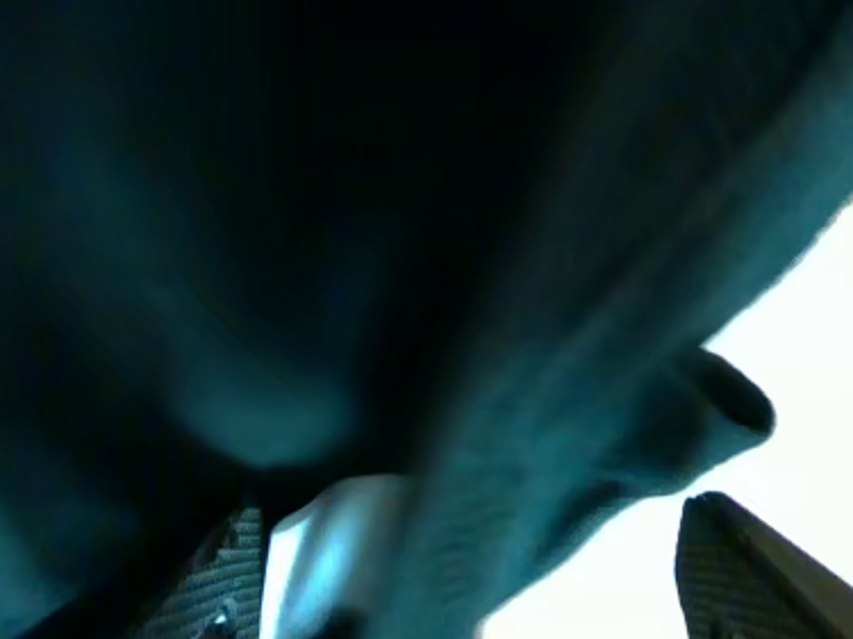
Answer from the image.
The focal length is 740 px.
| fingertips → the dark fabric seen at (x=292, y=160) | 71 mm |
